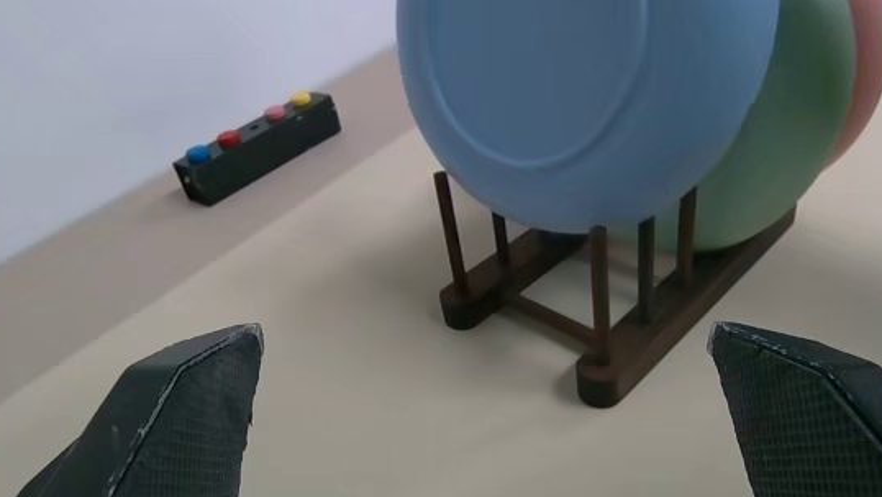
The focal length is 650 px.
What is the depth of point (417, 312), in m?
0.397
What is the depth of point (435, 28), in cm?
28.8
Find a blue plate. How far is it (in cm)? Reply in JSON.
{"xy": [587, 33], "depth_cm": 23.8}
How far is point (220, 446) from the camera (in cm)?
8.2
